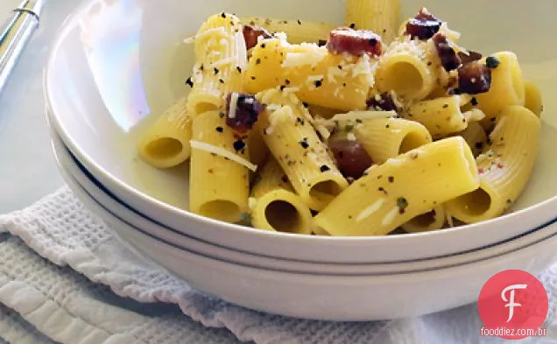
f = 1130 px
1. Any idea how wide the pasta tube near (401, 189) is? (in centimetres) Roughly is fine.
2 cm.
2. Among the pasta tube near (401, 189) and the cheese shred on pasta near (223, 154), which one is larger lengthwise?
The pasta tube.
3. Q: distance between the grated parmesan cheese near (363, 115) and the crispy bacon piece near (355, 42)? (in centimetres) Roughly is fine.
2 cm.
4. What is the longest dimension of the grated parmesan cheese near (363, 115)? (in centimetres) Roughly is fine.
2 cm.
